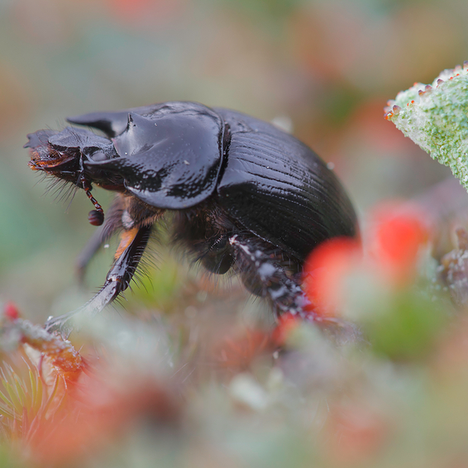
[request] What's the distance from my viewpoint to point (217,218)?
[reply] Point (217,218) lies at roughly 3.6 cm from the camera.
[request] Compute the depth of the dung beetle at pixel (203,193) in camera coordinates.
[reply] In camera coordinates, the dung beetle at pixel (203,193) has a depth of 3.4 cm.
[request] For this image, is point (68,154) less than 6.9 cm away from the camera? Write 1 for yes and 0 for no.
[reply] 1
[request] point (436,273) further than 1.3 cm from cam
Write 1 for yes and 0 for no.
[reply] 1
[request] Find out if point (389,303) is farther than 0.91 cm from the camera
Write 1 for yes and 0 for no.
[reply] 1
[request] What's the 3D distance point (436,273) to the dung beetle at pixel (203,193)?
[reply] Point (436,273) and the dung beetle at pixel (203,193) sit about 1.2 cm from each other.
